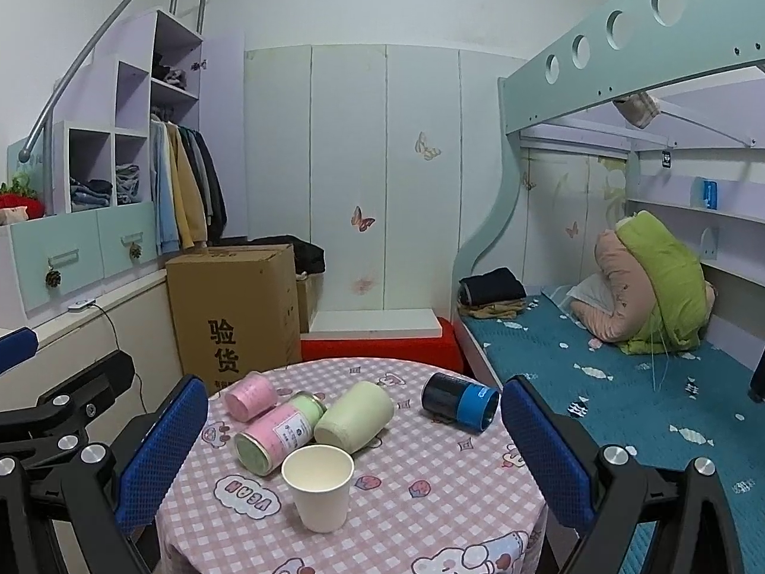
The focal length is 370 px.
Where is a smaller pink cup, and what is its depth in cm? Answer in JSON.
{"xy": [251, 396], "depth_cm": 55.8}
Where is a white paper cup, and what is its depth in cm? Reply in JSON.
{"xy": [317, 474], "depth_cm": 36.5}
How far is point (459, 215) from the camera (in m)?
1.911
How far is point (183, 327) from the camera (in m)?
1.341
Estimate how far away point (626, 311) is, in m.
1.218
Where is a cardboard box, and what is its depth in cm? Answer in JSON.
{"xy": [308, 284], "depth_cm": 178.7}
